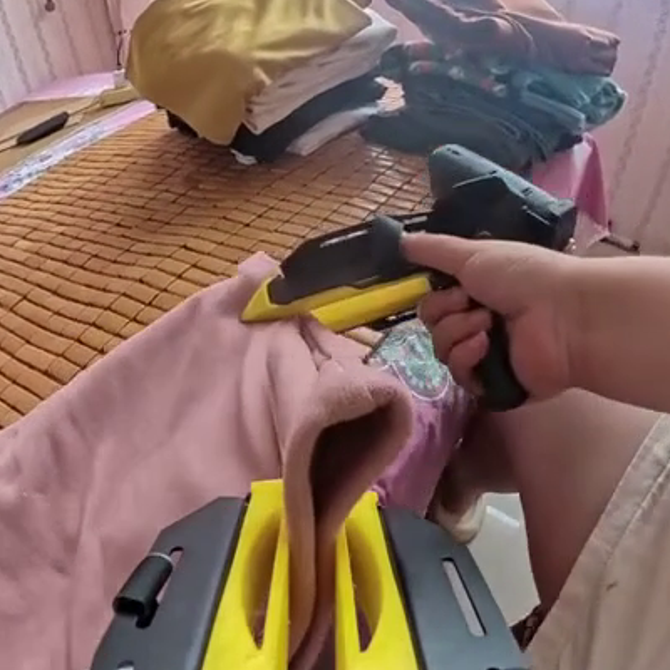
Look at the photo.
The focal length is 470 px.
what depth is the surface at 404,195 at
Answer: Depth: 713 millimetres.
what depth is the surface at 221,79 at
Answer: Depth: 649 millimetres.
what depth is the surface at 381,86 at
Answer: Depth: 938 millimetres.
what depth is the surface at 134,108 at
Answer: Depth: 1273 millimetres.
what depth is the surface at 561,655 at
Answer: Depth: 212 millimetres.
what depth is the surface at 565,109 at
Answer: Depth: 676 millimetres.
